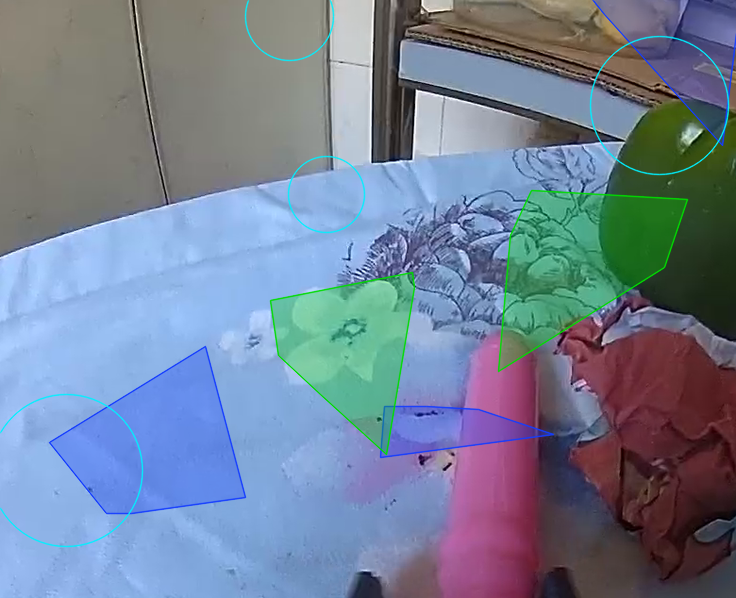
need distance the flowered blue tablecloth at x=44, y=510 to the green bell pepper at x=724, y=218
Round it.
approx. 23 cm

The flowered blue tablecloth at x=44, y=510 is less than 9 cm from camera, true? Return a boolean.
false

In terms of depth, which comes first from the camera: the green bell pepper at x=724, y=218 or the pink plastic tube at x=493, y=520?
the pink plastic tube

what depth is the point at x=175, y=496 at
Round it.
approx. 15 cm

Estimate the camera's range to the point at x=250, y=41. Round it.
approx. 88 cm

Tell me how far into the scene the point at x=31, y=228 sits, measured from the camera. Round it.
approx. 71 cm

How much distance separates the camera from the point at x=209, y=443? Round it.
approx. 16 cm

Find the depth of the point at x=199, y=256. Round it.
approx. 23 cm

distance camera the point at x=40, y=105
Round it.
approx. 65 cm

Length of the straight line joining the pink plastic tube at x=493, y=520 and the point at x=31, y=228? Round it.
approx. 79 cm

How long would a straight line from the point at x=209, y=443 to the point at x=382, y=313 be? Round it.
approx. 8 cm

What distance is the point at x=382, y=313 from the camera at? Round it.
approx. 21 cm

